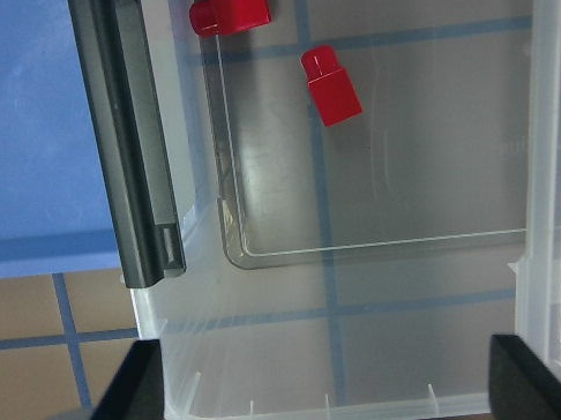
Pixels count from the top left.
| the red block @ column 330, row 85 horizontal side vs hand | right |
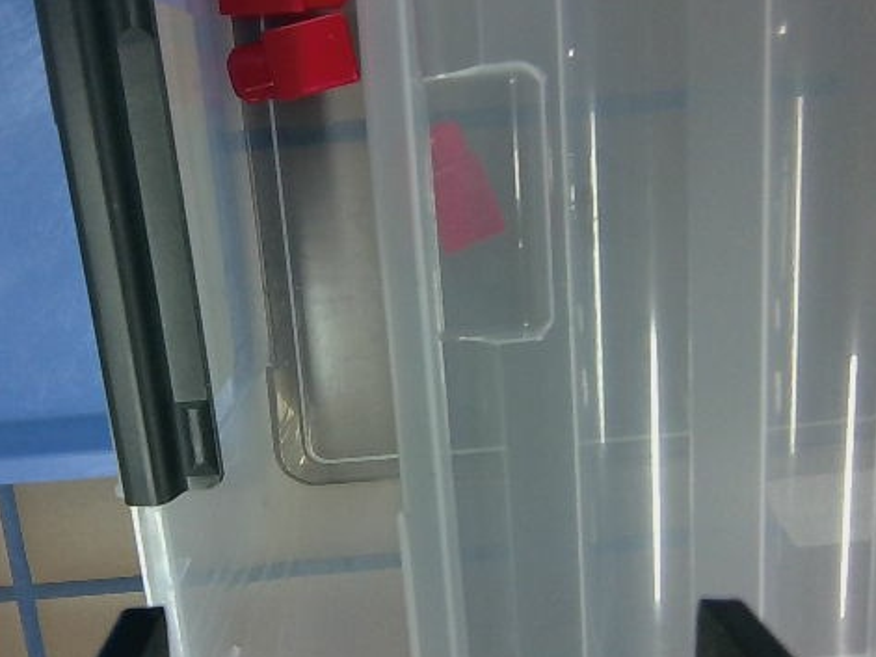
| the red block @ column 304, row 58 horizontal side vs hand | left |
